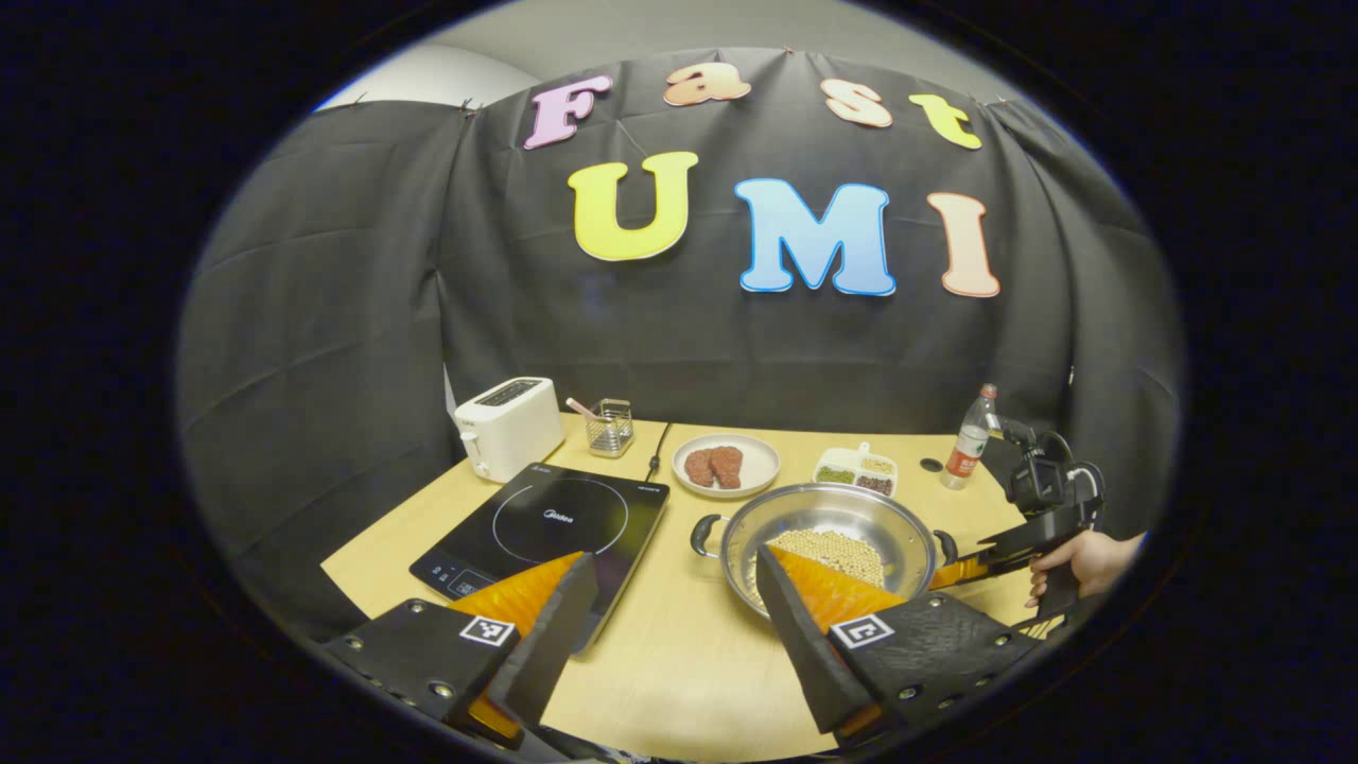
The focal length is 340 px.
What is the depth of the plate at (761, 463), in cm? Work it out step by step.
Real span: about 22.3 cm
Opposite edges: (672, 465), (780, 465)
Span in the image = 780 - 672 = 108 px
Depth = focal length * real span / span in the image = 340 * 22.3 / 108 = 70.2 cm
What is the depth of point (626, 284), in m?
0.811
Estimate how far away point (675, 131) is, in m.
0.644
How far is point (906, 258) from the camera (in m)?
0.648
